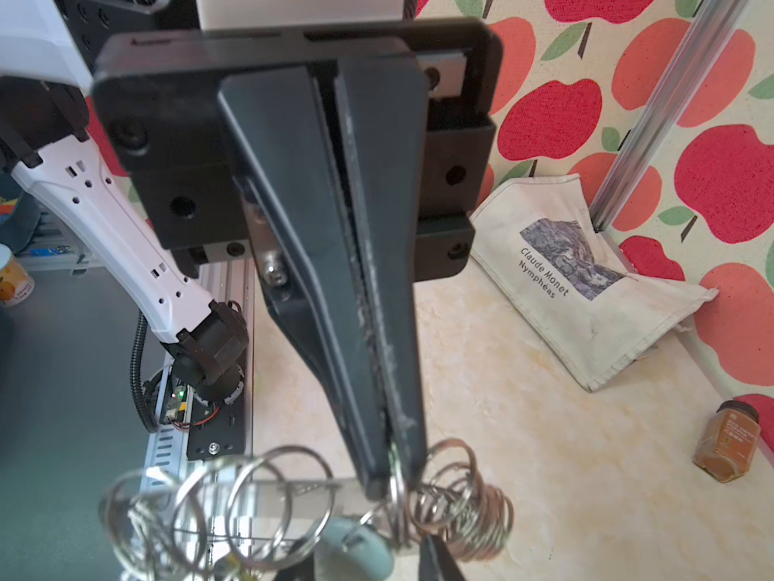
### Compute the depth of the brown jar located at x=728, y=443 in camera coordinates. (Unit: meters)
It's 0.511 meters away.

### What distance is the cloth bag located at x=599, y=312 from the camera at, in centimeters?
It's about 59.1 centimeters away.

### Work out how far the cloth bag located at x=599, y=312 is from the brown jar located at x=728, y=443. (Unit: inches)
Close to 8.6 inches.

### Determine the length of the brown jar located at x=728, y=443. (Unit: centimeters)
close to 11.1 centimeters

